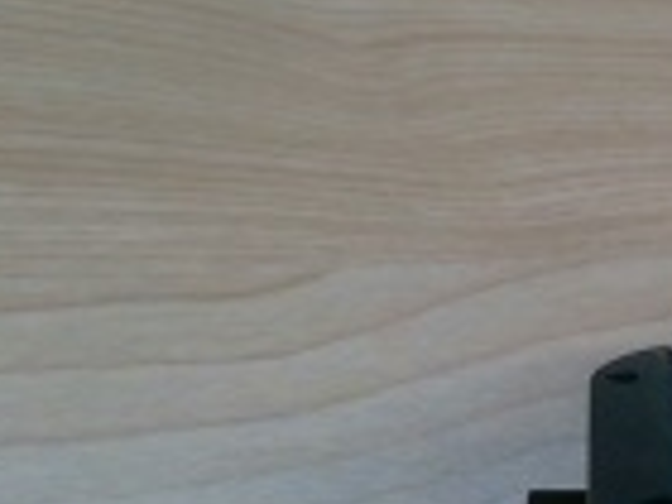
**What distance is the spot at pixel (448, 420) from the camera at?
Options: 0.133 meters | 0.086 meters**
0.133 meters

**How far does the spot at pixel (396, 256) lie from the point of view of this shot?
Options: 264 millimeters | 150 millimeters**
150 millimeters

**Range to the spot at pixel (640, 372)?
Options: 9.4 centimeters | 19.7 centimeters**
9.4 centimeters

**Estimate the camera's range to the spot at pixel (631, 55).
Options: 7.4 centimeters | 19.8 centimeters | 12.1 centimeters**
19.8 centimeters

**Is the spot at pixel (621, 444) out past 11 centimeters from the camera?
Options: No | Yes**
No

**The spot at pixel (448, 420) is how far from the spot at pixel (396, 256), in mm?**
27 millimeters

